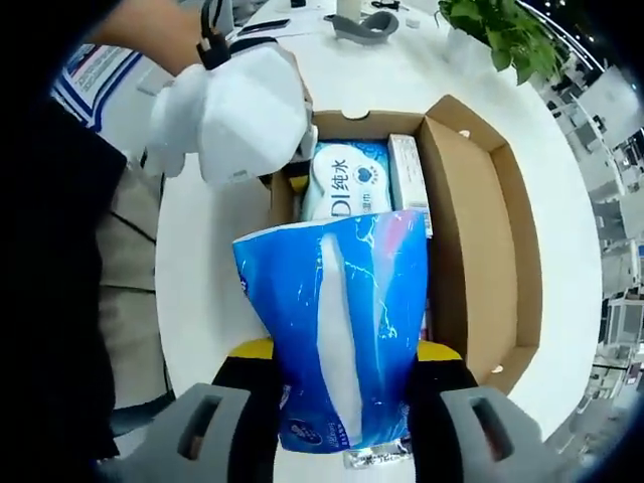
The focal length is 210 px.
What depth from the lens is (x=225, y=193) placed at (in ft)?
0.82

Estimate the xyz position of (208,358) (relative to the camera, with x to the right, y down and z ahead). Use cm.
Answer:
(-17.2, 14.9, 21.2)

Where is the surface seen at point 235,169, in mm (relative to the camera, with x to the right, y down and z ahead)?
(-55, -41, 98)

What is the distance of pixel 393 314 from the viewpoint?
7.7 centimetres

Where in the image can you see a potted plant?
(493,26)

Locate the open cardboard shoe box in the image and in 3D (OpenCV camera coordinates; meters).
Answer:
(508, 242), at (0.224, -0.005, 0.216)

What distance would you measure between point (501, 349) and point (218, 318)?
0.35m

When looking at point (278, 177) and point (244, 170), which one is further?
point (278, 177)

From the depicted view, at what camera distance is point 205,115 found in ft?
0.22

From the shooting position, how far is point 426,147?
0.627ft

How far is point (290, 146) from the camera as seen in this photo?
10.8cm

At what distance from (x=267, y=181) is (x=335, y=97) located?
0.21 m

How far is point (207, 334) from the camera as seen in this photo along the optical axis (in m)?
0.22

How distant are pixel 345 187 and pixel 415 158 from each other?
8.3cm

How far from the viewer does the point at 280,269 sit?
3.18 inches

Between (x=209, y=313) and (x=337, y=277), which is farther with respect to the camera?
(x=209, y=313)

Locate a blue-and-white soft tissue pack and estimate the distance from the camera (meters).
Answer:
[337, 322], 0.076 meters

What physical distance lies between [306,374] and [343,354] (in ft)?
0.06

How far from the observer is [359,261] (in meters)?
0.08

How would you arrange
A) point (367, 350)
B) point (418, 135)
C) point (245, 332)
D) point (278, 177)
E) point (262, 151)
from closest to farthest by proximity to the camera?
1. point (367, 350)
2. point (262, 151)
3. point (278, 177)
4. point (418, 135)
5. point (245, 332)
